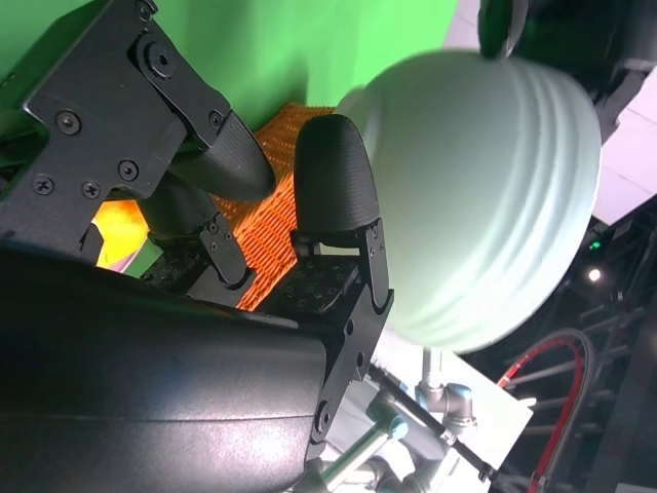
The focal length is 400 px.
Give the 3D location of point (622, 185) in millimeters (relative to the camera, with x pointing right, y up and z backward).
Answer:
(1780, 373, -2440)

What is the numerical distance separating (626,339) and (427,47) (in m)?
4.65

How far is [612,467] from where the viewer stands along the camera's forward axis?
3199mm

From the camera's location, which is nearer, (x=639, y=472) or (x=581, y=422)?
(x=639, y=472)

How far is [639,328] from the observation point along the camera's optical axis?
4117 millimetres

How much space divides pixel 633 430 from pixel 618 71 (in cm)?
408.2

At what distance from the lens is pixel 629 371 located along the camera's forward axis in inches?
144.52

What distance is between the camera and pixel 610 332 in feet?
14.05

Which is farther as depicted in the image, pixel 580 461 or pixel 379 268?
pixel 580 461

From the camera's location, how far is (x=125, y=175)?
0.07 m

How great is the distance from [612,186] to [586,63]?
2745mm

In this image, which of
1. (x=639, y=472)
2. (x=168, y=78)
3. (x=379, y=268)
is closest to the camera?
(x=168, y=78)

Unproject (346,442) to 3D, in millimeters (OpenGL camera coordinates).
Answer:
(54, -931, -1878)

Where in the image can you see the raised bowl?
[494, 195]

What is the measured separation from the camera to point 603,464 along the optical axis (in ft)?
10.79

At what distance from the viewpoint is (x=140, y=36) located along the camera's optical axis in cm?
6.7

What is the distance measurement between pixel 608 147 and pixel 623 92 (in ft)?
8.57

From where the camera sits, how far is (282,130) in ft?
1.42
